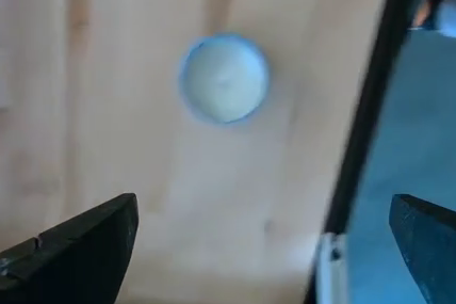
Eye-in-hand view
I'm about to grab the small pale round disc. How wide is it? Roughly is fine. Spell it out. Sixty millimetres.
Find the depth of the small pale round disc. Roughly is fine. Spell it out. Two hundred thirty-seven millimetres.
